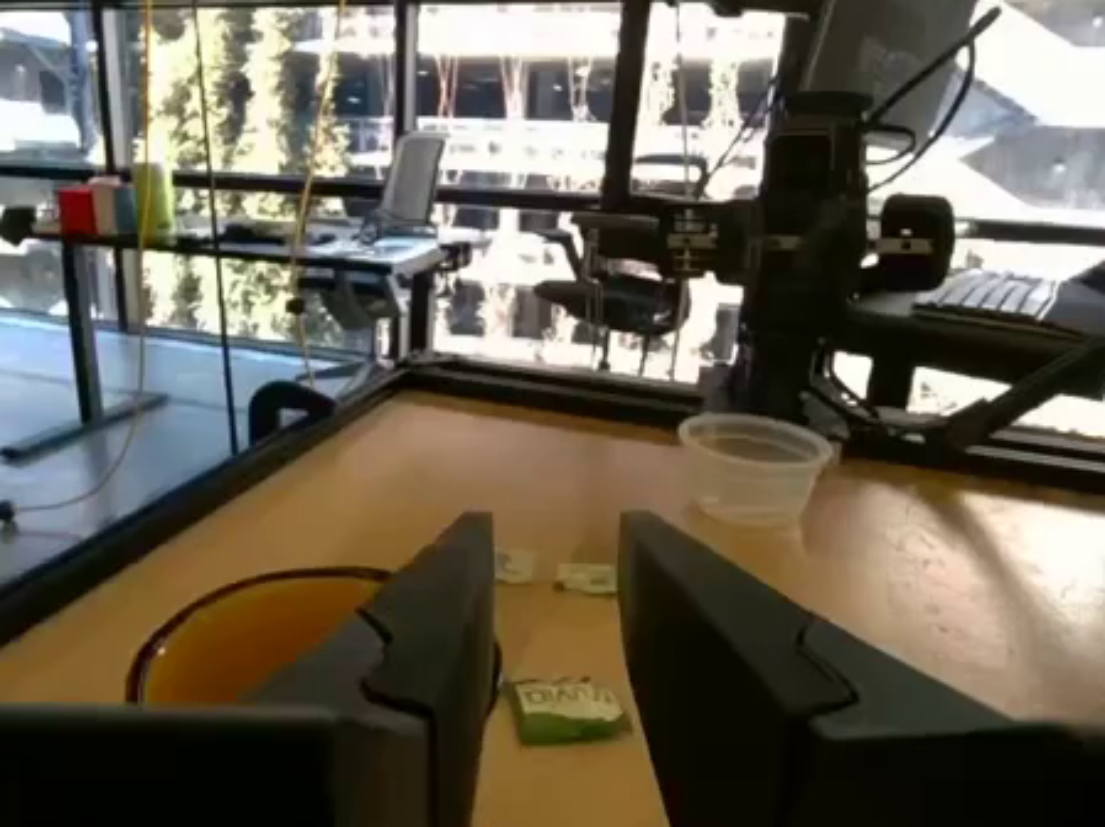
Query: Next: overall length of the packet.
Result: 50 millimeters.
Query: depth from camera for the packet
Result: 365 millimeters.
